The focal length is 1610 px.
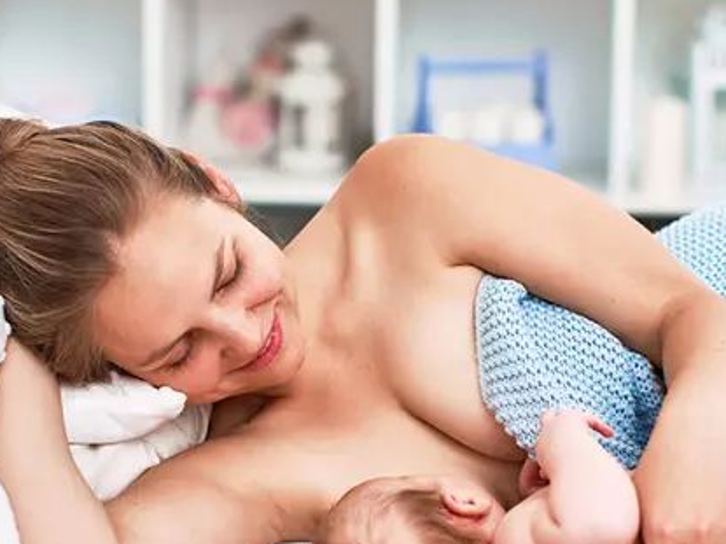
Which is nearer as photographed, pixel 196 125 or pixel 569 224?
pixel 569 224

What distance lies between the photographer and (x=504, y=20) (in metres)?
3.62

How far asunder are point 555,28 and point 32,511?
2548 millimetres

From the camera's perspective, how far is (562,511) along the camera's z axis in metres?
1.24

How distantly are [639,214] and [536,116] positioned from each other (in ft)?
1.00

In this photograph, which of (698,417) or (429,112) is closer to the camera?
(698,417)

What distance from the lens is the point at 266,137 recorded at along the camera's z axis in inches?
135

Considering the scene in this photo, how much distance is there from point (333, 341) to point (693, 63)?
6.50 feet

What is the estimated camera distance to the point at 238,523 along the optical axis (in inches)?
56.5

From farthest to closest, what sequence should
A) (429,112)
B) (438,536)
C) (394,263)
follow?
(429,112)
(394,263)
(438,536)

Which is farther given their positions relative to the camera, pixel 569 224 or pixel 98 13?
pixel 98 13

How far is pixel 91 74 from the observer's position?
365 centimetres

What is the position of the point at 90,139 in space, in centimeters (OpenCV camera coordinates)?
(-24, -12, 144)

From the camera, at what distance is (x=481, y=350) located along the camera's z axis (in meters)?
1.48

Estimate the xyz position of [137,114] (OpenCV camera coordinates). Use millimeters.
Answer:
(-512, -357, 3643)

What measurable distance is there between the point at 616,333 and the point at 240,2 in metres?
2.25

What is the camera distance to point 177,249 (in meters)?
1.38

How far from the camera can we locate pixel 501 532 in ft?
4.25

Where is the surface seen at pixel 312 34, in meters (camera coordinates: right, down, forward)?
(-0.11, -0.52, 3.51)

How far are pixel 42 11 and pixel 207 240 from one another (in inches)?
93.3

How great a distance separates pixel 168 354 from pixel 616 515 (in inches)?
16.4

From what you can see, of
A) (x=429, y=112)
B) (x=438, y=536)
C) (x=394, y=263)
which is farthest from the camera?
(x=429, y=112)

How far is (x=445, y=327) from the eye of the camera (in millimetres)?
1517
